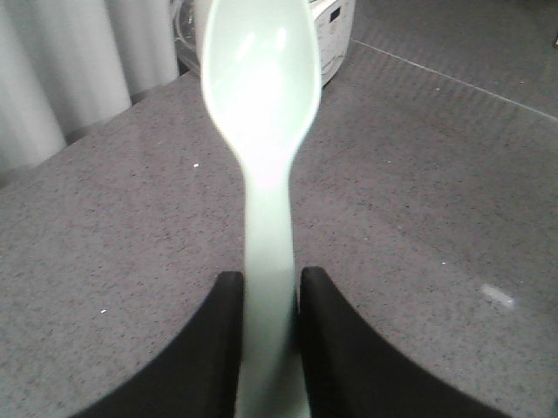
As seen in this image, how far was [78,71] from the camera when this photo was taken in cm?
61.2

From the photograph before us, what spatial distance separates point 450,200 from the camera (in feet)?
1.842

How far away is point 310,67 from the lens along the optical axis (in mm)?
153

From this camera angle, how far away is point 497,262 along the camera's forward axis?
501mm

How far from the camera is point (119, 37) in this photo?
667 mm

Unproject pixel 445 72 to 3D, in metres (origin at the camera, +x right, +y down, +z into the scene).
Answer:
(0.304, -0.203, 0.746)

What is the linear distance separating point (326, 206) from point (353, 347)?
477 millimetres

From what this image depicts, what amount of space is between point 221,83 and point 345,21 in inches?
22.09

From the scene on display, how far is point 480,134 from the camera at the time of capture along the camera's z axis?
0.644 m

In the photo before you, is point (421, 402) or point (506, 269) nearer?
point (421, 402)

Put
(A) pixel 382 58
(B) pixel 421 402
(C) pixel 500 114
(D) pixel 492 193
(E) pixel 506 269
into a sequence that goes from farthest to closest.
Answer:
(A) pixel 382 58 → (C) pixel 500 114 → (D) pixel 492 193 → (E) pixel 506 269 → (B) pixel 421 402

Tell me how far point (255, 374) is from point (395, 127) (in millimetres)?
628

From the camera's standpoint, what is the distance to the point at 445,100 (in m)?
0.697

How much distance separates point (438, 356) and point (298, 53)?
15.11 inches

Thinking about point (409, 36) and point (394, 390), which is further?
point (409, 36)

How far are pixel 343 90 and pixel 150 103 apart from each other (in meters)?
0.314

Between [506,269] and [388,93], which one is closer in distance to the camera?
[506,269]

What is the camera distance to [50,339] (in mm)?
443

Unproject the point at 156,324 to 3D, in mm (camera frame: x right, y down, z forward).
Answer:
(-116, 139, 453)

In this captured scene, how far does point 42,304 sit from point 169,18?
44.4cm

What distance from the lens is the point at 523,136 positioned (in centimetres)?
64.2

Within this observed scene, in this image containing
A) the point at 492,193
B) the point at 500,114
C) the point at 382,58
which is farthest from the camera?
the point at 382,58

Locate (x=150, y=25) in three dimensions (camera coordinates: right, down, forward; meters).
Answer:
(-0.181, -0.254, 0.670)
